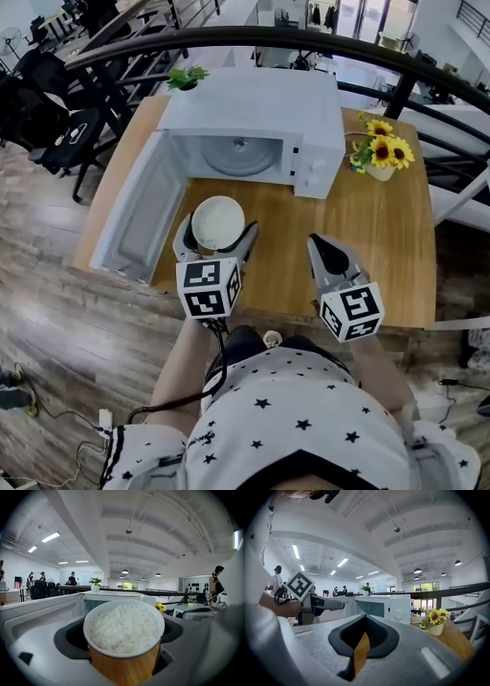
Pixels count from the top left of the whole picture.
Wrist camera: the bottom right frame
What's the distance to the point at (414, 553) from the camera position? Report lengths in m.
2.86
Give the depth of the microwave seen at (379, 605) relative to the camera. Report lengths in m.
0.62
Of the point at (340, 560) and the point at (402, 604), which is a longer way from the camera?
point at (340, 560)
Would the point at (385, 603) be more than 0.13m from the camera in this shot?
yes
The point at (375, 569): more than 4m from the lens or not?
yes
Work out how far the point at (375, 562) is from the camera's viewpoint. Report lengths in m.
2.14
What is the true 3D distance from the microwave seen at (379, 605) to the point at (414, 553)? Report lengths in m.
4.43
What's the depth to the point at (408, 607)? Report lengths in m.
0.21
